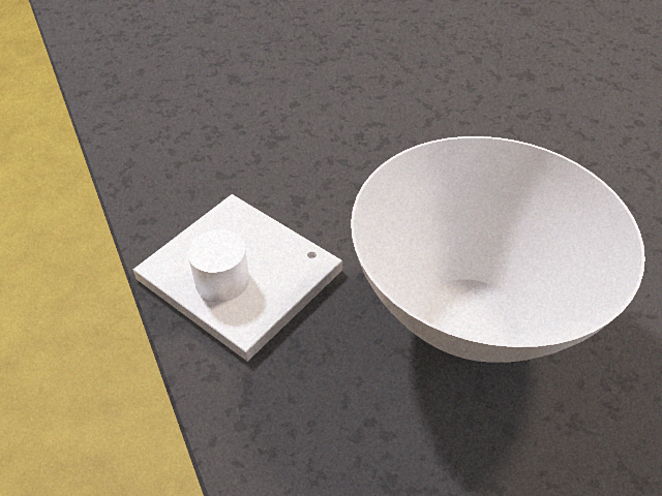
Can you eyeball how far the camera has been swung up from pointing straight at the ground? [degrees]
About 42°.

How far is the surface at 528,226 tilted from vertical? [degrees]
About 32°.

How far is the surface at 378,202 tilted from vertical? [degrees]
About 23°.

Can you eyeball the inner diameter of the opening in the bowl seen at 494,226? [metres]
About 0.13 metres.

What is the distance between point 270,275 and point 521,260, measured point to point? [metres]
About 0.14 metres.

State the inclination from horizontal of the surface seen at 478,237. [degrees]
About 54°.

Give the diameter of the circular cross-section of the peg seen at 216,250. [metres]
About 0.03 metres.

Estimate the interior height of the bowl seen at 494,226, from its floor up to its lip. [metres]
About 0.07 metres.

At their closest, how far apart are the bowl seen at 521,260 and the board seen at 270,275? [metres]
About 0.04 metres.

